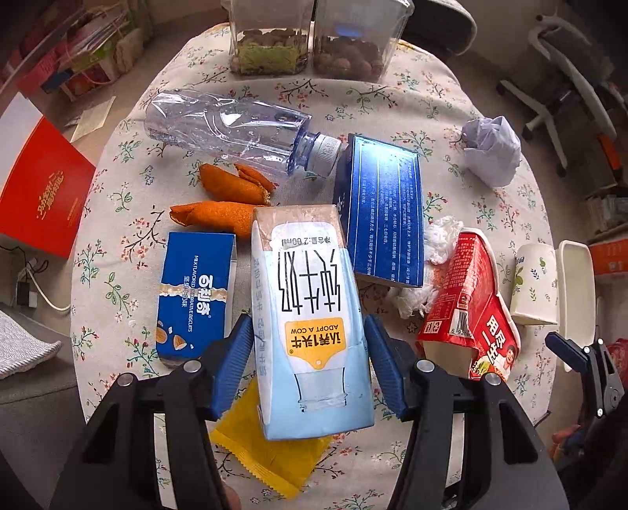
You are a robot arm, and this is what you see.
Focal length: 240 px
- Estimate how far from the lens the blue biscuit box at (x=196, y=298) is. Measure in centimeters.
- Approximately 15.1 centimeters
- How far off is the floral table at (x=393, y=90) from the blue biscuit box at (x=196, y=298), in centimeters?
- Approximately 29.0 centimeters
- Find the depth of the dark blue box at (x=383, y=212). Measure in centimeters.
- Approximately 15.5 centimeters
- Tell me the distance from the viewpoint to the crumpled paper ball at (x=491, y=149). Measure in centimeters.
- Approximately 17.4 centimeters
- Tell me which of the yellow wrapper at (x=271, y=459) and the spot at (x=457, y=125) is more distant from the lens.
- The spot at (x=457, y=125)
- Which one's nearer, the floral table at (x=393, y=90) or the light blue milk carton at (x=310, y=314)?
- The light blue milk carton
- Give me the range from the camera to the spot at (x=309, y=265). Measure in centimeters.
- Approximately 11.6 centimeters
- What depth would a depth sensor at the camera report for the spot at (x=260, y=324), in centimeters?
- Approximately 10.5 centimeters
